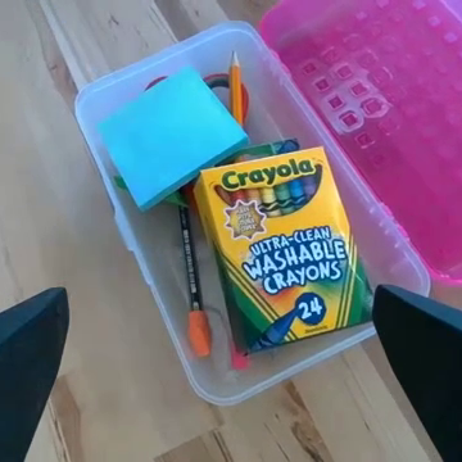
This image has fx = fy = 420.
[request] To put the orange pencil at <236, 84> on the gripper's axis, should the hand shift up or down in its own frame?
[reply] up
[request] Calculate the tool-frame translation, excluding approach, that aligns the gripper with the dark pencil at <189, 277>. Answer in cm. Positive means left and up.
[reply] (0.9, -6.0)
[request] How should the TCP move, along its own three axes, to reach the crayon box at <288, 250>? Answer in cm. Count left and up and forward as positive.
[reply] (-4.1, -2.7, 10.0)
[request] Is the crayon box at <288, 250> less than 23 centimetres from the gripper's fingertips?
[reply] Yes
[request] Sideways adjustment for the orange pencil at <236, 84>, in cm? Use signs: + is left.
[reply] -2.2
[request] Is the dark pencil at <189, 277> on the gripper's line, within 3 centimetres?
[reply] No
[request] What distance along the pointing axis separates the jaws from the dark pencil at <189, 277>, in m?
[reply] 0.134
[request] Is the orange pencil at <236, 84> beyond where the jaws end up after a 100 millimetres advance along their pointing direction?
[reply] Yes
